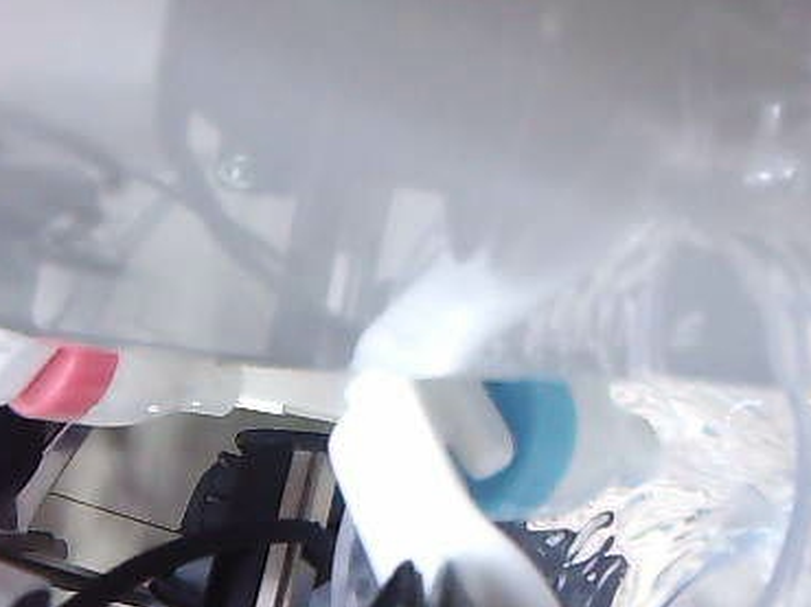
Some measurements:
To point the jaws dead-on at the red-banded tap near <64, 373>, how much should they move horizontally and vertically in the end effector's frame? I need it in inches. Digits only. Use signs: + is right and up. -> (-3.0, -1.8)
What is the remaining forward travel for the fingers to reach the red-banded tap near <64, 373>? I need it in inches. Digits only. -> 3.0
